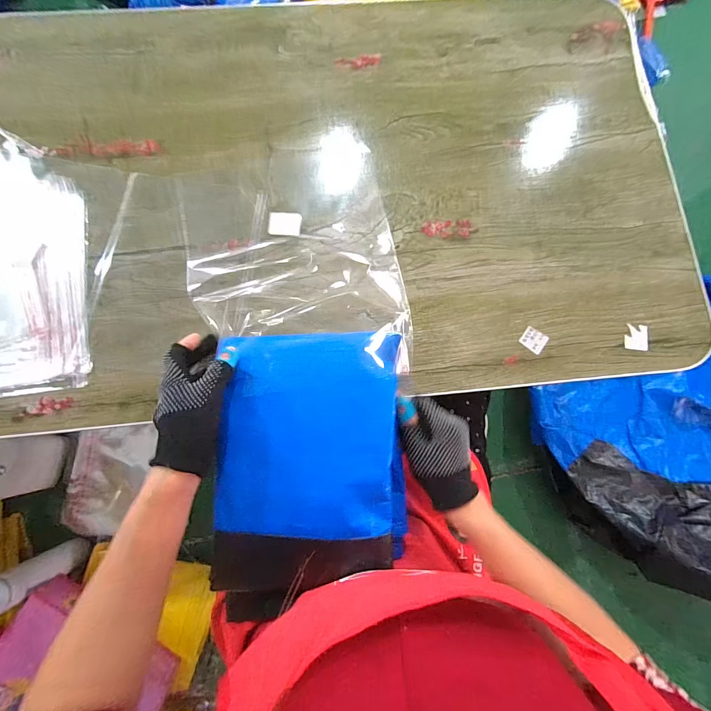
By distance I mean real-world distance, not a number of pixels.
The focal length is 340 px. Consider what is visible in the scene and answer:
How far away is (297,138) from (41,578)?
89.0 centimetres

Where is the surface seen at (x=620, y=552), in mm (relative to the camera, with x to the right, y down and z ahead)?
(596, 442, 768)

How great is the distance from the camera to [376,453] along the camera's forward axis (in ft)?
1.105

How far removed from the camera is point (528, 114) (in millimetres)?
494

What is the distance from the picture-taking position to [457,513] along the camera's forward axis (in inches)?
14.02

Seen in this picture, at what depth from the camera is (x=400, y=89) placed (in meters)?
0.494

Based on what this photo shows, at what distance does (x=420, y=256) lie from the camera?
0.449m

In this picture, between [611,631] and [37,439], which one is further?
[37,439]

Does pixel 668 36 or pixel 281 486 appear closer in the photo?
pixel 281 486

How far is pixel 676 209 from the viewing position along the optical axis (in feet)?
1.547

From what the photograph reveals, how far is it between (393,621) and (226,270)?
0.399 metres

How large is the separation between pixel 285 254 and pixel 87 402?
295 mm

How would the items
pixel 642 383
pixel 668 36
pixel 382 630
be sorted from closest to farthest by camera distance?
pixel 382 630
pixel 642 383
pixel 668 36

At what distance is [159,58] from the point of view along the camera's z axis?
19.49 inches

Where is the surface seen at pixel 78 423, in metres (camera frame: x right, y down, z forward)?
(-0.326, 0.080, 0.402)

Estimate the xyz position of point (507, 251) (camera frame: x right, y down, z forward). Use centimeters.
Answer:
(20.2, -13.8, 45.4)

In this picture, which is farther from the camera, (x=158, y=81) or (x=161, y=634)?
(x=161, y=634)

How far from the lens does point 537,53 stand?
510mm

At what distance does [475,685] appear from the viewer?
197 mm

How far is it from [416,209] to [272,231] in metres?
0.194

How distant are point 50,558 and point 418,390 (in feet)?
2.596

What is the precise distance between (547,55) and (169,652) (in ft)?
3.973

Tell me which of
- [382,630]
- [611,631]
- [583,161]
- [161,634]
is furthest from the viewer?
[161,634]
